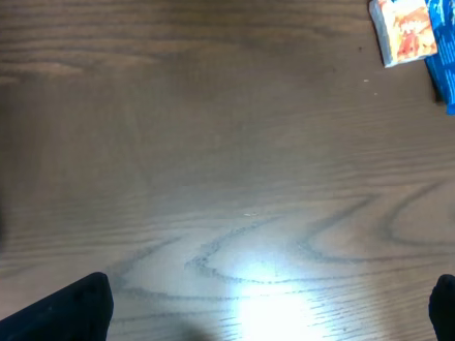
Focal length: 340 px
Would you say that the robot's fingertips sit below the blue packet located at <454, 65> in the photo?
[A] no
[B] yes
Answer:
[B] yes
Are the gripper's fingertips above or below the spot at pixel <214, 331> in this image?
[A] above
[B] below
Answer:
[A] above
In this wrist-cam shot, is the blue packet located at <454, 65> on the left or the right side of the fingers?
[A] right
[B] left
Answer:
[A] right
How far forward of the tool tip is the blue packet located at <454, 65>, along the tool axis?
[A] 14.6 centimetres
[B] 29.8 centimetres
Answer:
[B] 29.8 centimetres
